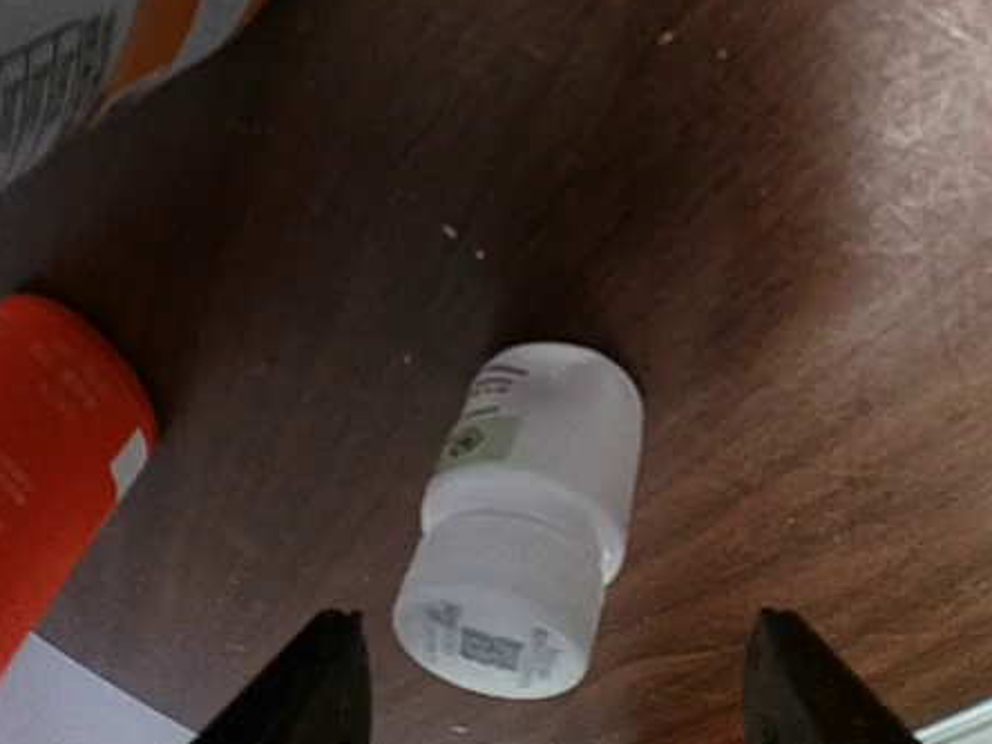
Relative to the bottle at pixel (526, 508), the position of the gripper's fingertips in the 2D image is lower.
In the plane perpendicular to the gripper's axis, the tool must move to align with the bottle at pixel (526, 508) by 0.4 centimeters to the left and 1.9 centimeters up.
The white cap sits 1.9 centimeters from the gripper's fingertips.
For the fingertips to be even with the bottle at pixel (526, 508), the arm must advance 0.9 centimeters.
